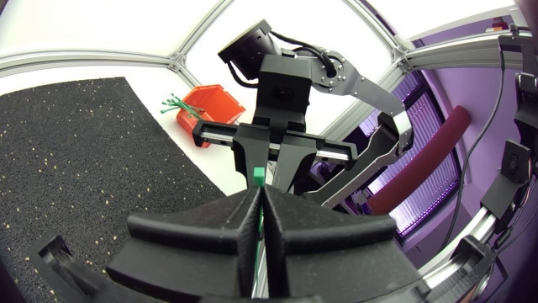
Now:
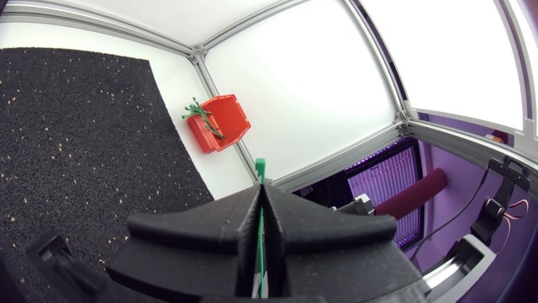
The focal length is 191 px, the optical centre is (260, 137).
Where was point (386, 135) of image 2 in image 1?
[389, 76]
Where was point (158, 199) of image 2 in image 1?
[149, 197]
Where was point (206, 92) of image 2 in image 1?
hidden
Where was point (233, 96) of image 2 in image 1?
[218, 86]
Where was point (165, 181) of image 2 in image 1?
[156, 178]
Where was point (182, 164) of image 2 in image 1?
[175, 160]
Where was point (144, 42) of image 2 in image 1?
[118, 63]
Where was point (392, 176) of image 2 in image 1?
[416, 127]
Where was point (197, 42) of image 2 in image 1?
[172, 51]
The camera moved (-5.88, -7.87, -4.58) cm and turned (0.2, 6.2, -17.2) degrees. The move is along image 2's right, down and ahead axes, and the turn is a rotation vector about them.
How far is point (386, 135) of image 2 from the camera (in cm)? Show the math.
Match in image 1: (389, 76)
Lens distortion: too large to triangulate
Depth ≈ 72.8 cm
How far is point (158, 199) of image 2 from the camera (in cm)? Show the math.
Match in image 1: (149, 197)
Lens distortion: too large to triangulate
Depth ≈ 31.1 cm
